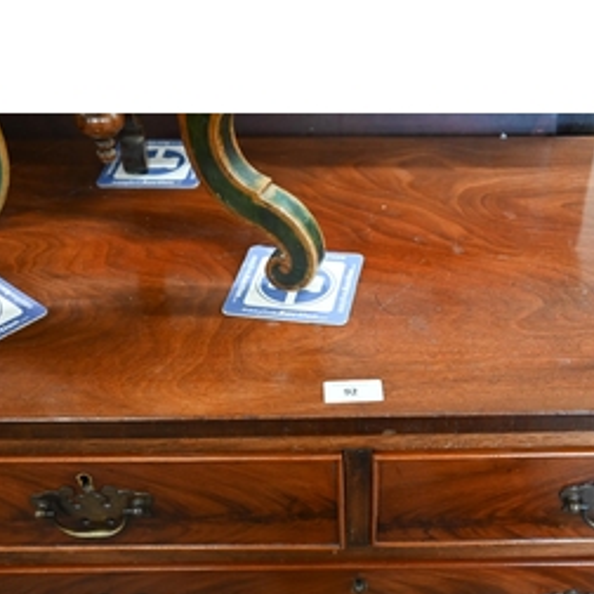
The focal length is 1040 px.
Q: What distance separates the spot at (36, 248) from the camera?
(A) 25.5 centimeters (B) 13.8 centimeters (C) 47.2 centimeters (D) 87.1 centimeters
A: D
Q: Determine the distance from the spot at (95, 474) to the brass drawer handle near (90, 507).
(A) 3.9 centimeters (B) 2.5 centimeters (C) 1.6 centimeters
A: A
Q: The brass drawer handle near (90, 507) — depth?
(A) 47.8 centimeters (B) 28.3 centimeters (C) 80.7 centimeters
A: C
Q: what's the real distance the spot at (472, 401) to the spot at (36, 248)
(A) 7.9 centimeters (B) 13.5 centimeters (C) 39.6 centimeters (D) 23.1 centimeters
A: C
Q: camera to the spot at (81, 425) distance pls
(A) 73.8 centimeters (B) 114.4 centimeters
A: A
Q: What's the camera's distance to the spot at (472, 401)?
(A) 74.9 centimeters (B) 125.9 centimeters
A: A
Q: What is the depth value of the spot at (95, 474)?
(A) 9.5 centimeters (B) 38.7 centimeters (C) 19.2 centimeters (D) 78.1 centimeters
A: D
